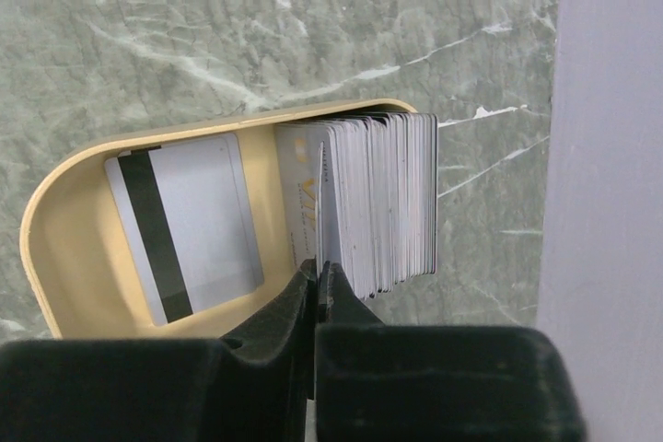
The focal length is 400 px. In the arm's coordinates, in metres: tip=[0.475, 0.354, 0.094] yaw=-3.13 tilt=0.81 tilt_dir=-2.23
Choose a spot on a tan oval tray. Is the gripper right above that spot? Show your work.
Tan oval tray: at (77, 262)
Spot straight below the gripper: (245, 219)
Offset right in the picture: about -0.078 m
Offset up in the picture: about -0.007 m
Picture right, in the arm's axes = (cos(yaw), sin(yaw)) = (cos(-3.13), sin(-3.13)) = (-1.000, -0.012)
Picture up, in the arm's axes = (-sin(yaw), cos(yaw)) = (0.012, -1.000)
Move = offset right * picture right + offset up * picture up = -0.078 * (-1.000, -0.012) + (-0.007) * (0.012, -1.000) = (0.078, 0.008) m
New position = tip + move = (0.475, 0.354) + (0.078, 0.008) = (0.553, 0.362) m
Length of the move = sqrt(0.078^2 + 0.008^2) = 0.078 m
Lined up (within 0.02 m)? 0.078 >= 0.02, so no
